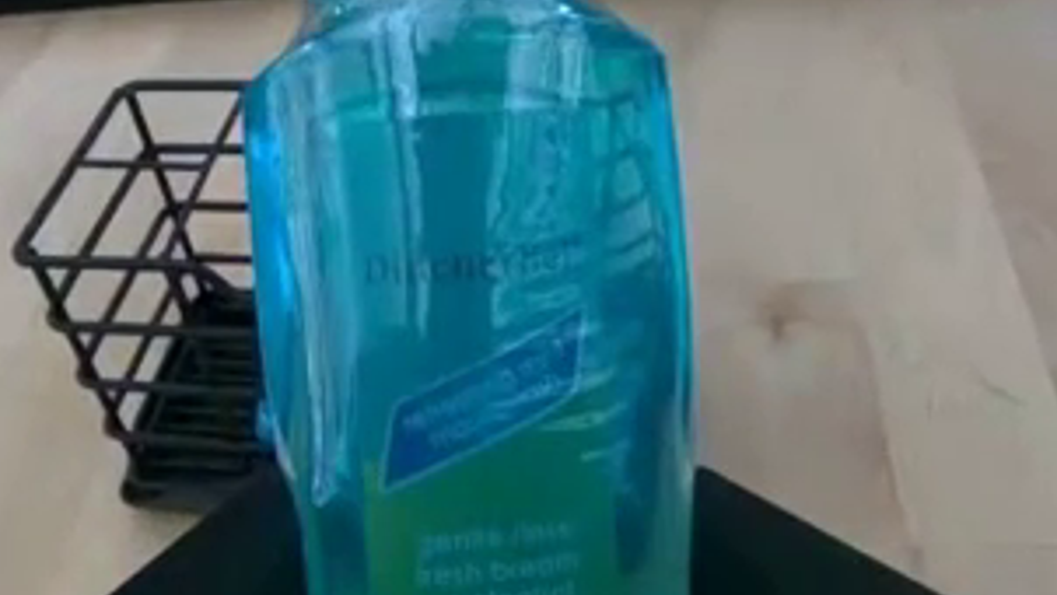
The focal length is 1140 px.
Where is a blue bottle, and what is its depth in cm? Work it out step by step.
Pixel: (460, 120)
Endpoints: (256, 288), (685, 258)
Apparent size = √((685 - 256)² + (288 - 258)²) = 430 px
Physical size ≈ 3.5 cm
Distance from the camera = focal length × physical size / apparent size = 1140 × 3.5 / 430 = 9.3 cm
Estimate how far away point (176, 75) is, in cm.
50.8
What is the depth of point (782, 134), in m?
0.409
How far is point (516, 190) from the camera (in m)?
0.086
